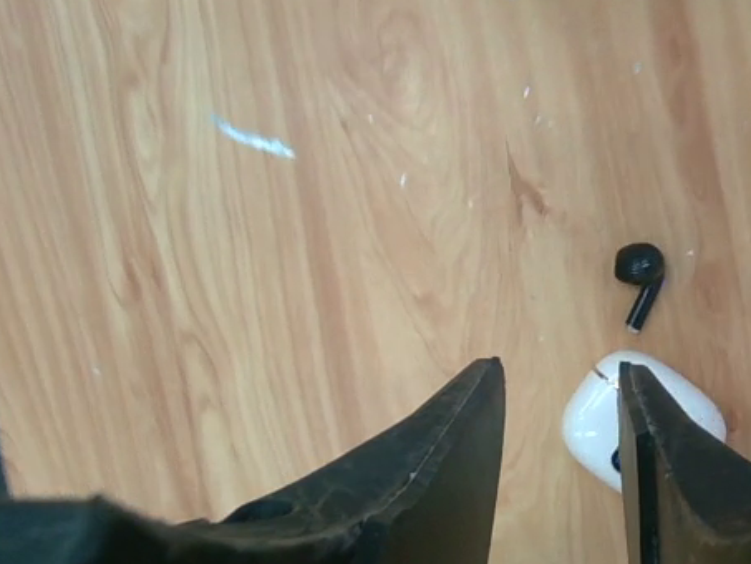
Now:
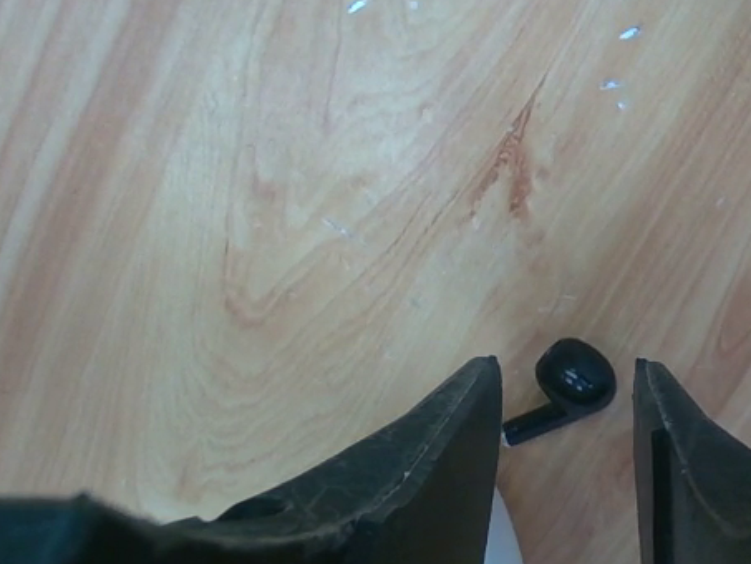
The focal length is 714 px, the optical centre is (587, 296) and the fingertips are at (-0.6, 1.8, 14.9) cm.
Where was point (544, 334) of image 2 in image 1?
[607, 258]
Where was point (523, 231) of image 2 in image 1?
[554, 219]
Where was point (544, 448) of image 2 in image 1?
[658, 318]
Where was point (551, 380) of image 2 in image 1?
[630, 278]
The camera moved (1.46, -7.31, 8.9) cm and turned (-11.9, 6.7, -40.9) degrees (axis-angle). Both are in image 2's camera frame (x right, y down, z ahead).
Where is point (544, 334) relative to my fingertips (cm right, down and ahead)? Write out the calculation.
In image 1: (607, 258)
Lens distortion: small
With the camera's turn undone = (607, 258) rotated by (11.9, -6.7, 40.9) degrees = (602, 112)
Parallax in y = 112 - 334 = -222 px
Pixels from centre = 112 - 296 = -184 px
Depth = (focal length · move down - pixels from centre · move ahead) / parallax = (714 · (-7.31) - (-184) · 8.9) / (-222) = (-5219.34 - (-1637.6)) / (-222) = -3581.74 / (-222) = 16.1 cm
Right of the camera = (x - centre x) · depth / focal length = (544 - 587) · 16.1 / 714 = -1.0 cm
Down from the camera = (y - centre y) · depth / focal length = (334 - 296) · 16.1 / 714 = 0.9 cm
From the fingertips = (right, down, depth) - fingertips = (-1.0, 0.9, 16.1) - (-0.6, 1.8, 14.9) = (-0.4, -0.9, 1.2) cm
Between the fingers? maybe
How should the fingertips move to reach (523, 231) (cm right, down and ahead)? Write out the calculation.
In image 1: (554, 219)
Lens distortion: small
With the camera's turn undone = (554, 219) rotated by (11.9, -6.7, 40.9) degrees = (588, 42)
Parallax in y = 42 - 231 = -189 px
Pixels from centre = 42 - 296 = -254 px
Depth = (focal length · move down - pixels from centre · move ahead) / parallax = (714 · (-7.31) - (-254) · 8.9) / (-189) = (-5219.34 - (-2260.6)) / (-189) = -2958.74 / (-189) = 15.7 cm
Right of the camera = (x - centre x) · depth / focal length = (523 - 587) · 15.7 / 714 = -1.4 cm
Down from the camera = (y - centre y) · depth / focal length = (231 - 296) · 15.7 / 714 = -1.4 cm
From the fingertips = (right, down, depth) - fingertips = (-1.4, -1.4, 15.7) - (-0.6, 1.8, 14.9) = (-0.8, -3.2, 0.8) cm
Between the fingers? no
